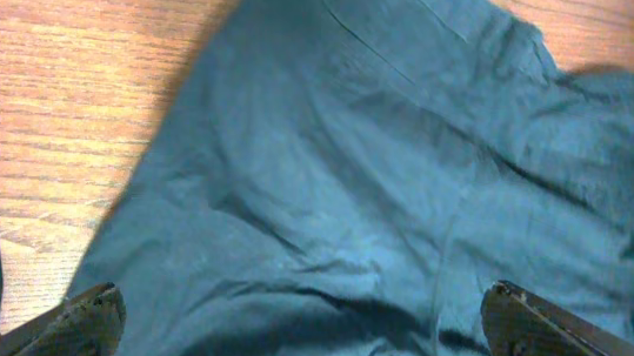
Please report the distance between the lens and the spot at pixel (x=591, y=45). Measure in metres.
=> 0.363
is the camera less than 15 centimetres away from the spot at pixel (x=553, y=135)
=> no
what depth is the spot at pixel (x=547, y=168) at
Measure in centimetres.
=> 35.2
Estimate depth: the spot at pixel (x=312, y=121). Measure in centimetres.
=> 27.8
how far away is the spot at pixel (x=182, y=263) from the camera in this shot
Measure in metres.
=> 0.257
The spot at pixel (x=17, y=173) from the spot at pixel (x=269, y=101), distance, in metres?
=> 0.163
